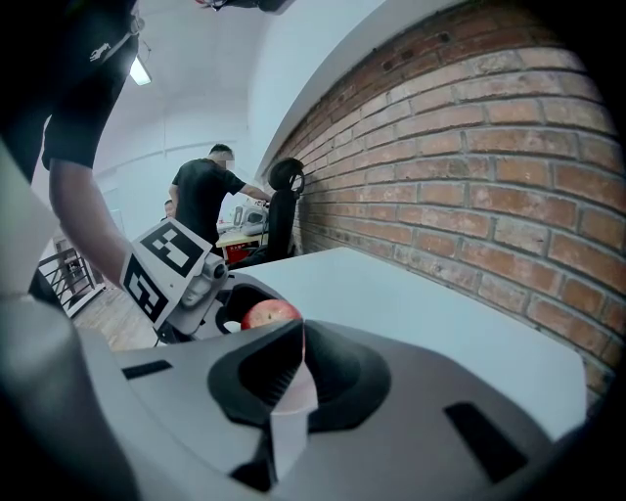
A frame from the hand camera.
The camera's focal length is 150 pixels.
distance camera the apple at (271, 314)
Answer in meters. 0.158 meters
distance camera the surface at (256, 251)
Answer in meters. 0.837 meters
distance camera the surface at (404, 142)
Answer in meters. 0.303 meters
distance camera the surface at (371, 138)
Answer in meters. 0.393 meters
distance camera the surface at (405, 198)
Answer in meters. 0.350 meters
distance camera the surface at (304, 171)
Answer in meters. 0.860 meters
